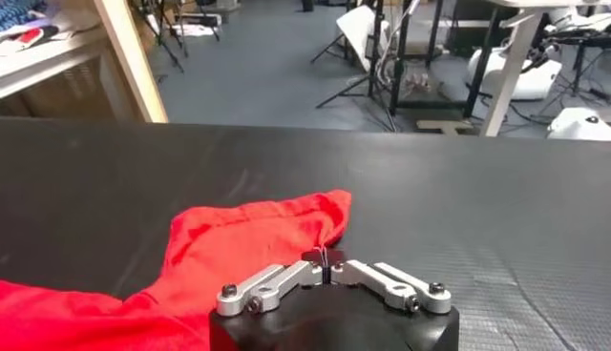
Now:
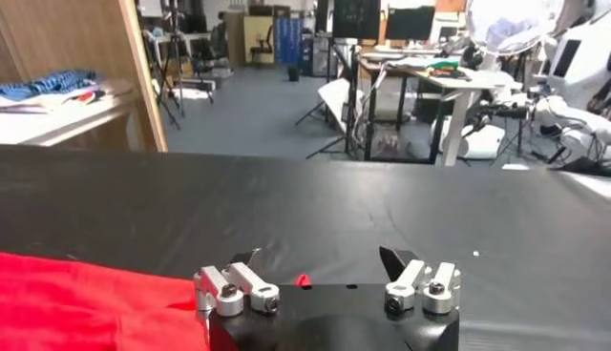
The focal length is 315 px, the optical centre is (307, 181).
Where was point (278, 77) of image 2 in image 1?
[291, 7]
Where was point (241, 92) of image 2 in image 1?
[249, 26]
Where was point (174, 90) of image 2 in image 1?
[175, 26]
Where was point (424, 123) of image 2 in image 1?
[458, 58]
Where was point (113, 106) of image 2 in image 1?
[72, 47]
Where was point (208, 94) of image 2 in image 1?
[213, 30]
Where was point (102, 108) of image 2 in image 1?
[56, 51]
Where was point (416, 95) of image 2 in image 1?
[451, 24]
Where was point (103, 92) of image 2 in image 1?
[56, 29]
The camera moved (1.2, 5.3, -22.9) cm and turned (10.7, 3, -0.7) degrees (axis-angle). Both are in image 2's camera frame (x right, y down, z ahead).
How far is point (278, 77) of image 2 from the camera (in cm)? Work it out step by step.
Match in image 1: (291, 7)
Lens distortion: small
Corrected for the turn = (291, 7) rotated by (-10.7, -3, 0.7) degrees = (278, 77)
Parallax in x = 278 - 278 = 0 px, too small to triangulate
Depth ≈ 591.8 cm
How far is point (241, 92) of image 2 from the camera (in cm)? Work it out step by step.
Match in image 1: (249, 26)
Lens distortion: small
Corrected for the turn = (249, 26) rotated by (-10.7, -3, 0.7) degrees = (238, 92)
Parallax in x = 238 - 241 = -3 px, too small to triangulate
Depth ≈ 480.7 cm
